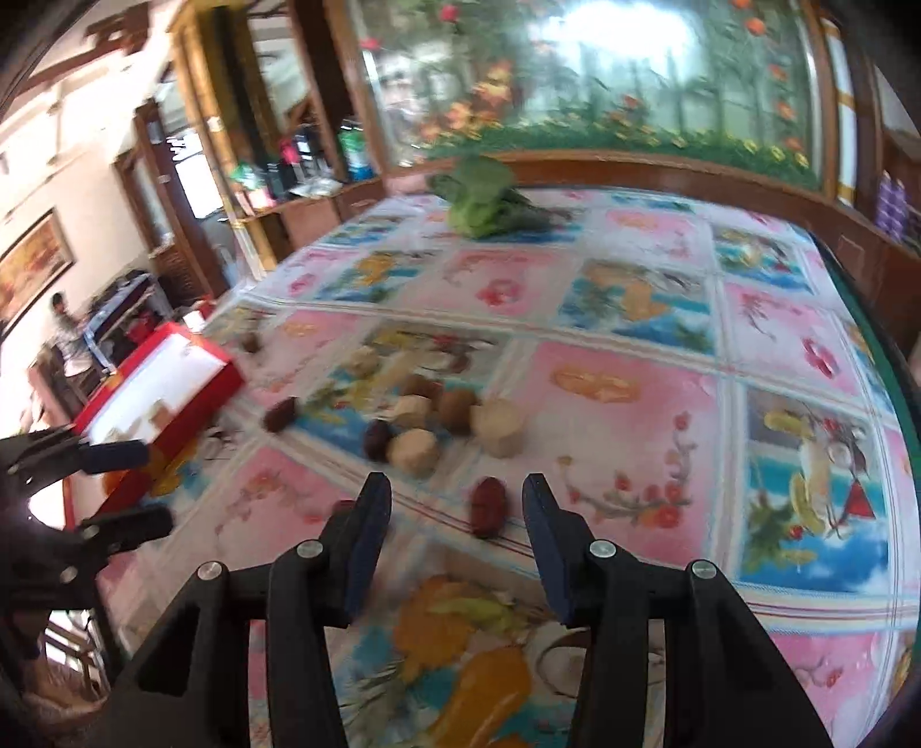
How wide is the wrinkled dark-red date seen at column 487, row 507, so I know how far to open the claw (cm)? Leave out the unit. 1.7
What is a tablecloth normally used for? covering and protecting a table
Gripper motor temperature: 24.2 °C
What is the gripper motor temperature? The gripper motor temperature is 24.2 °C.
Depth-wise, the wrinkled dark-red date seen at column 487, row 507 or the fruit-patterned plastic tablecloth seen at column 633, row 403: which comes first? wrinkled dark-red date
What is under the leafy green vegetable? the patterned tablecloth
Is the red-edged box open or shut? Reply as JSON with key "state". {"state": "open"}
